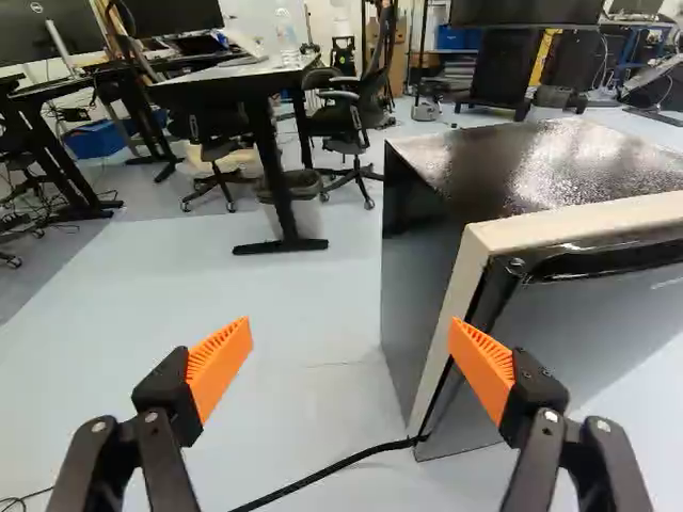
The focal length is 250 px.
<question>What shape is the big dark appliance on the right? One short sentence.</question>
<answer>It's a rectangular box.</answer>
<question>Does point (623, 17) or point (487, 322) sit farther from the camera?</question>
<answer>point (623, 17)</answer>
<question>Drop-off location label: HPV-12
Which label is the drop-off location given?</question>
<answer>HPV-12</answer>
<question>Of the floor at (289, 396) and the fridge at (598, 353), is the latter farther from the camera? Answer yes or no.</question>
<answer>no</answer>
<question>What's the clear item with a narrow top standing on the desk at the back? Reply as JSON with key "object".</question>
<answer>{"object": "plastic bottle"}</answer>
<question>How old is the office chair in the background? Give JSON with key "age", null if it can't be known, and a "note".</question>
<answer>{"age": null, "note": "can't tell a chair's age from the photo"}</answer>
